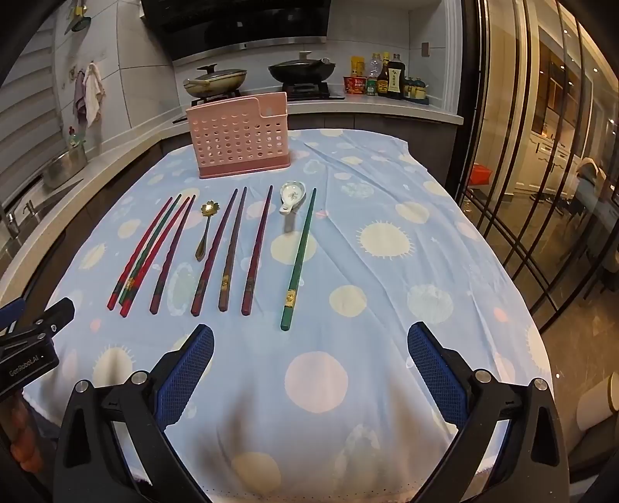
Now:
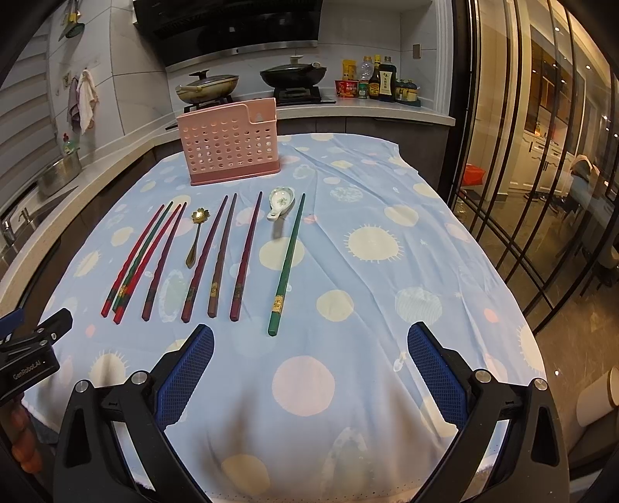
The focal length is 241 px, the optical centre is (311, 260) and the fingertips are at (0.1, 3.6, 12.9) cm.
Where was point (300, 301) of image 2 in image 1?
[313, 295]
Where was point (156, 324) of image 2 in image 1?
[165, 317]
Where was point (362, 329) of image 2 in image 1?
[375, 326]
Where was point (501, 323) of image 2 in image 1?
[510, 322]
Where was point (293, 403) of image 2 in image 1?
[305, 399]
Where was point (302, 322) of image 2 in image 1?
[315, 317]
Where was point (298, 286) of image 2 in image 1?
[311, 281]
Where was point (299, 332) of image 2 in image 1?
[312, 327]
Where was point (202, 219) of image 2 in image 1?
[212, 212]
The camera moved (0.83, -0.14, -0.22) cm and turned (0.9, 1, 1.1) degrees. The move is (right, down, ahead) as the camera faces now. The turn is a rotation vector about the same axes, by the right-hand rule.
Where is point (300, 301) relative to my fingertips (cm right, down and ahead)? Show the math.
Same point in image 1: (313, 295)
Lens distortion: too large to triangulate
Estimated depth ≈ 22.1 cm
Right of the camera = (x - centre x) · depth / focal length = (300 - 311) · 22.1 / 241 = -1.0 cm
Down from the camera = (y - centre y) · depth / focal length = (301 - 260) · 22.1 / 241 = 3.8 cm
Offset = (right, down, depth) - fingertips = (-1.0, 3.8, 22.1) - (0.1, 3.6, 12.9) = (-1.1, 0.2, 9.2) cm
Between the fingers? no
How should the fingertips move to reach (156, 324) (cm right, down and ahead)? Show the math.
Same point in image 1: (165, 317)
Lens distortion: too large to triangulate
Estimated depth ≈ 19.9 cm
Right of the camera ≈ -15.5 cm
Down from the camera ≈ 6.4 cm
Offset = (right, down, depth) - fingertips = (-15.5, 6.4, 19.9) - (0.1, 3.6, 12.9) = (-15.6, 2.8, 7.0) cm
Between the fingers? no
